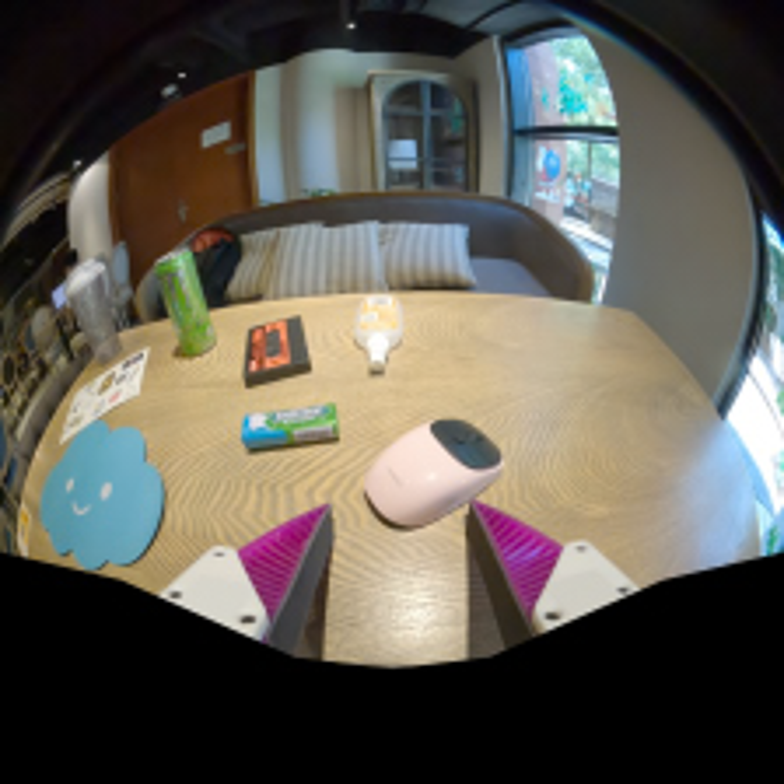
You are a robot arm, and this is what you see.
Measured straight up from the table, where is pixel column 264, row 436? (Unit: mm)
17

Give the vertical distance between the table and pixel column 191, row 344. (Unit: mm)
21

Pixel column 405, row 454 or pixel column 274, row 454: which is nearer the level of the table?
pixel column 274, row 454

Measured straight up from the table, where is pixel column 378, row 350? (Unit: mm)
18

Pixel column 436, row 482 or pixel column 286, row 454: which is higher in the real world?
pixel column 436, row 482

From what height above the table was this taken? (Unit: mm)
198

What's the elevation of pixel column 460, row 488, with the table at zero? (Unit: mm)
21

